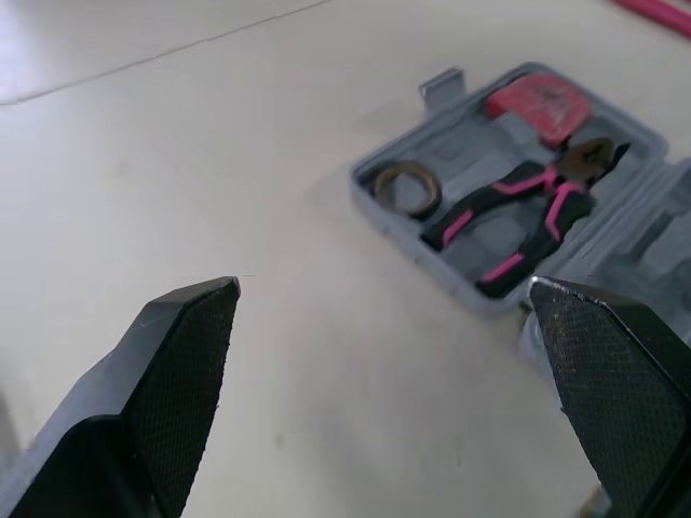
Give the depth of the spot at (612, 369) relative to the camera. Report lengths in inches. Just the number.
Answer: 2.8
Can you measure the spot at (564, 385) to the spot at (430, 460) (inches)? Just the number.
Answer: 4.6
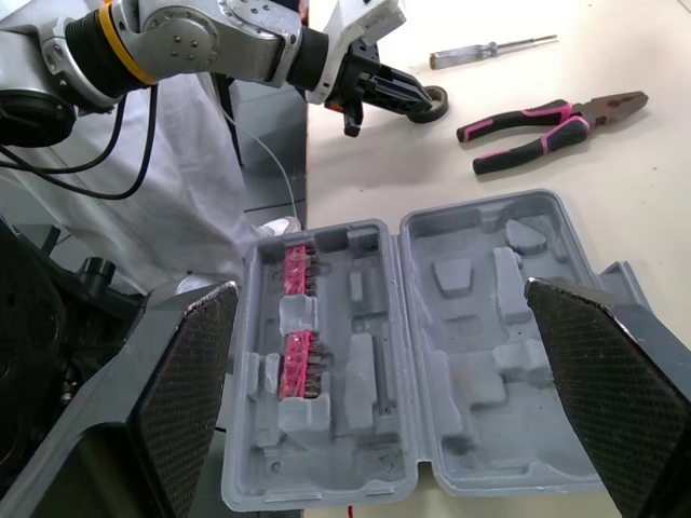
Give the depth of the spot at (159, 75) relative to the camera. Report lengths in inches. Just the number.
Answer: 12.8
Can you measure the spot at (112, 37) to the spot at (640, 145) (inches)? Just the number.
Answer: 16.3
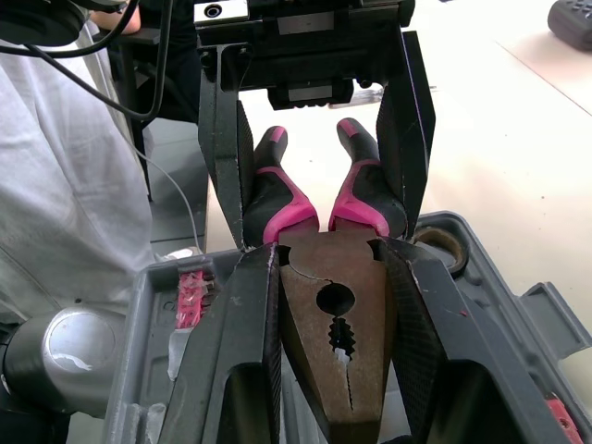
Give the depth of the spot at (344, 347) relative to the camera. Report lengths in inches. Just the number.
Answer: 2.8
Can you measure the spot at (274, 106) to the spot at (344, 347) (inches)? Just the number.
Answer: 4.5
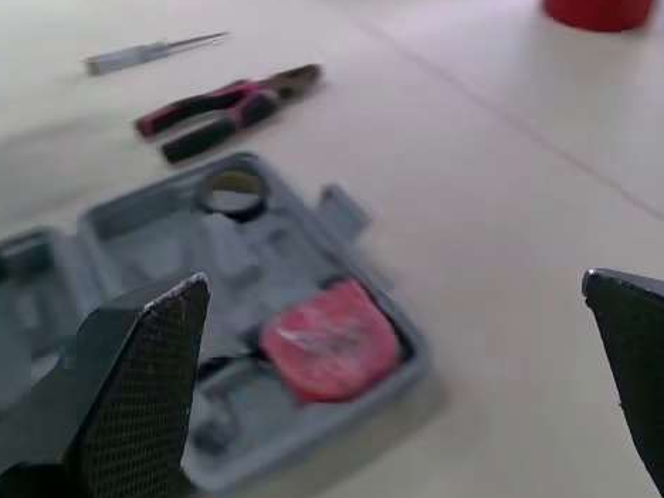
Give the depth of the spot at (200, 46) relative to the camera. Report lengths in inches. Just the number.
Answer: 20.6
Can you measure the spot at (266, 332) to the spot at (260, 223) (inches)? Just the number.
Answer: 3.6
